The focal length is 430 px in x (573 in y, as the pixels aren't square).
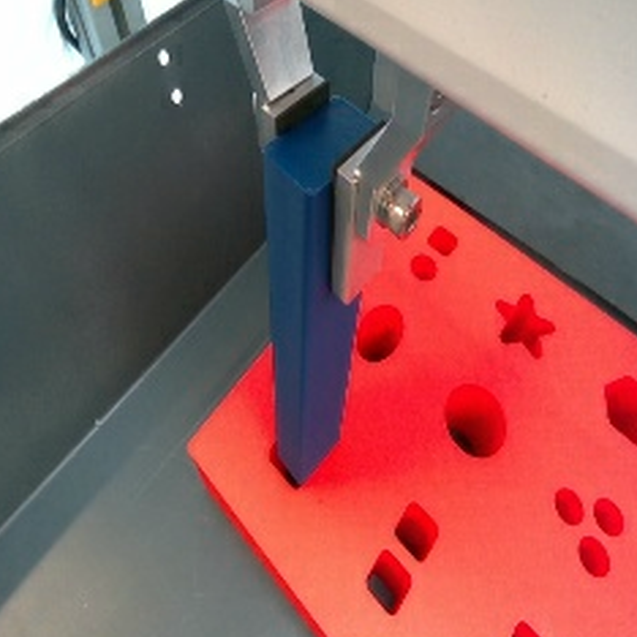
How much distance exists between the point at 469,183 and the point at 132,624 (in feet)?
1.180

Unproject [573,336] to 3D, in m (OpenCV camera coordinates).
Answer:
(0.163, 0.009, 0.275)

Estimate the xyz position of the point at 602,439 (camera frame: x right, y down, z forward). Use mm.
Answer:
(162, 52, 245)

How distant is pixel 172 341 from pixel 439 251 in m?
0.210

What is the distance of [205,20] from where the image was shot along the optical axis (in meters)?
0.275

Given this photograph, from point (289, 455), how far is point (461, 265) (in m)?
0.163

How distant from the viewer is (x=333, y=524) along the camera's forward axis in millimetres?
221

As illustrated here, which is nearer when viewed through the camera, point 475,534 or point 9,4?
point 475,534

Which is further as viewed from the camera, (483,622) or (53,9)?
(53,9)

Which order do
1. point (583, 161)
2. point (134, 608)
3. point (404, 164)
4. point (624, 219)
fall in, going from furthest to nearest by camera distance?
point (624, 219) > point (134, 608) > point (404, 164) > point (583, 161)

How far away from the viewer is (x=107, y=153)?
25.0 cm

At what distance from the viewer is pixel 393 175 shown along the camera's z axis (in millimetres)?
114

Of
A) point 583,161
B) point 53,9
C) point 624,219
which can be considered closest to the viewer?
point 583,161

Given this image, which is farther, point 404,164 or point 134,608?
point 134,608

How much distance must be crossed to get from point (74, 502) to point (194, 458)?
0.101 m

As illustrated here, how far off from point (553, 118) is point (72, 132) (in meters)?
0.247

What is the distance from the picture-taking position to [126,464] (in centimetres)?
28.1

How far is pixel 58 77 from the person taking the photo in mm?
295

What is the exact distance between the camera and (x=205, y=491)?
0.275 meters

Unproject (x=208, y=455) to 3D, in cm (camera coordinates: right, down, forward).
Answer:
(-6.2, 5.8, 23.5)

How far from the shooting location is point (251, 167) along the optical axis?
336mm

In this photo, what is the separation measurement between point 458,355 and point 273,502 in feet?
0.432

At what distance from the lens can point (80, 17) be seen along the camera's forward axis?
278 mm
